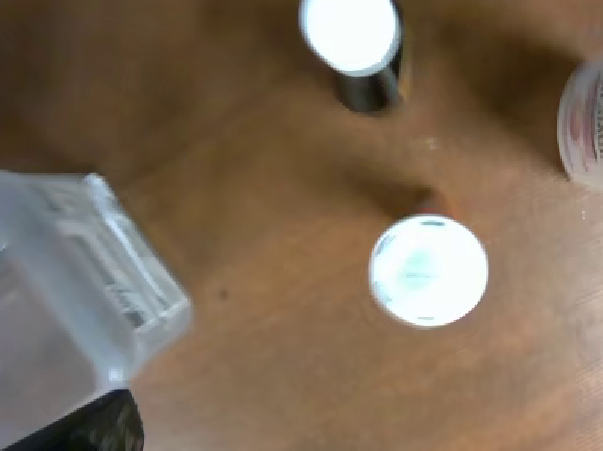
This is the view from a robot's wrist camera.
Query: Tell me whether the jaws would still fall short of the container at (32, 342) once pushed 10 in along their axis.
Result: No.
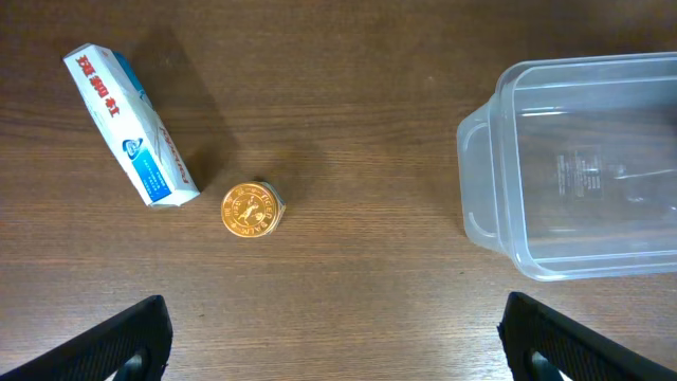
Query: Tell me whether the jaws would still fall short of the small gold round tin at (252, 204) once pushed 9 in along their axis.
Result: No.
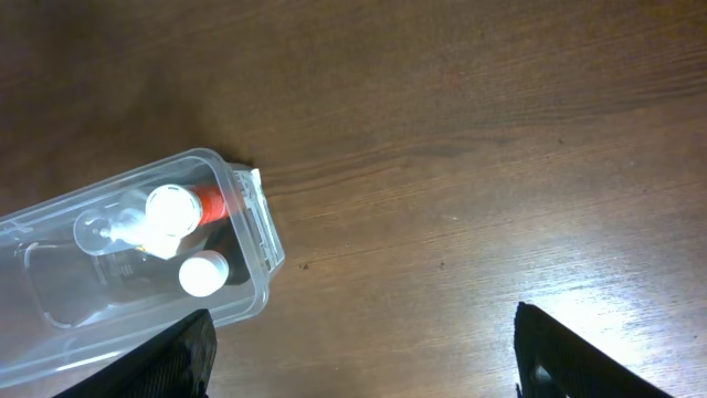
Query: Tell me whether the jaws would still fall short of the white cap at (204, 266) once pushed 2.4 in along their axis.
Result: Yes.
